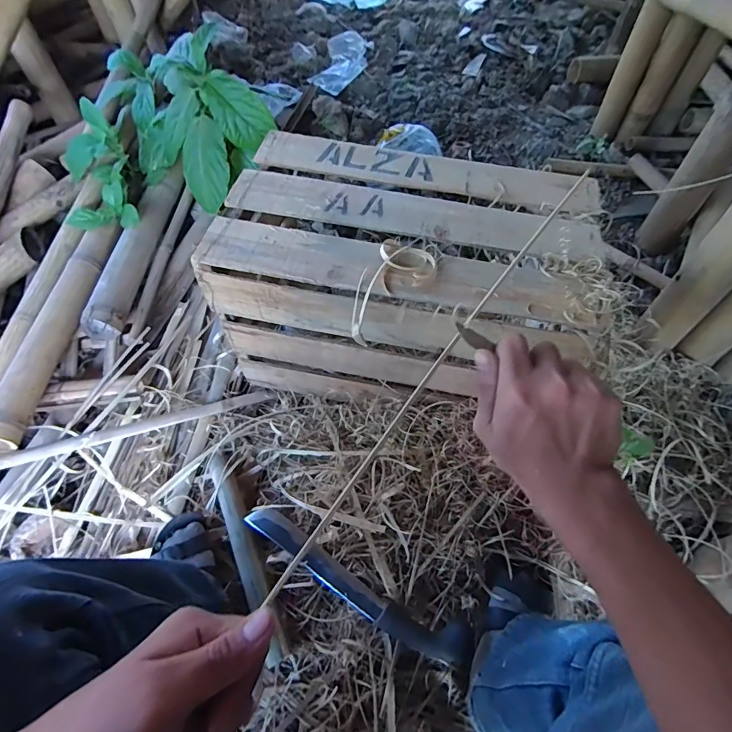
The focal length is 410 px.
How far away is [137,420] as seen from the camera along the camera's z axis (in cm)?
83.4

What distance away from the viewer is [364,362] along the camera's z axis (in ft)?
2.31

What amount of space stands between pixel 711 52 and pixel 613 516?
1512 mm

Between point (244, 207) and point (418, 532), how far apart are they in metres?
0.59

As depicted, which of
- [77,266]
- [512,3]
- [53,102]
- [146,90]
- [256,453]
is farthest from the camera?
[512,3]

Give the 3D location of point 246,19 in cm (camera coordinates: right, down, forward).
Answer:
(-50.5, -146.9, 173.5)

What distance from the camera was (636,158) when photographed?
119.5cm

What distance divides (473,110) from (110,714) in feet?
5.69

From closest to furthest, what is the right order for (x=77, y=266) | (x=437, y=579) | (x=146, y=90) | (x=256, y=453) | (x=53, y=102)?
(x=437, y=579) < (x=256, y=453) < (x=77, y=266) < (x=146, y=90) < (x=53, y=102)

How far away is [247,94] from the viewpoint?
2.987ft

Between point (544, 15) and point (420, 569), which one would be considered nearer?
point (420, 569)

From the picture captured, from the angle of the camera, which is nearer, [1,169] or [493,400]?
[493,400]

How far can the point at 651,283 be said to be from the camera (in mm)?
1005

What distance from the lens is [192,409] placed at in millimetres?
855

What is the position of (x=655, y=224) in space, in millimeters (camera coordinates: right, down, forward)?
(773, -377, 1094)

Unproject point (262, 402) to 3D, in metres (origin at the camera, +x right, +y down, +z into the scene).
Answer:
(-0.221, 0.077, 0.872)

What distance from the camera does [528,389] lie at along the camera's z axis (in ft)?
0.89

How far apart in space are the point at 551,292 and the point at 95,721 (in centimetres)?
59.1

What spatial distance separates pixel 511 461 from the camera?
29.4cm

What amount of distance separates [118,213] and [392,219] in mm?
749

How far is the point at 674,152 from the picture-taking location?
1265 millimetres

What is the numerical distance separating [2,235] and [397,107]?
1.25m

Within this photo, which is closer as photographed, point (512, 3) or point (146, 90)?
point (146, 90)
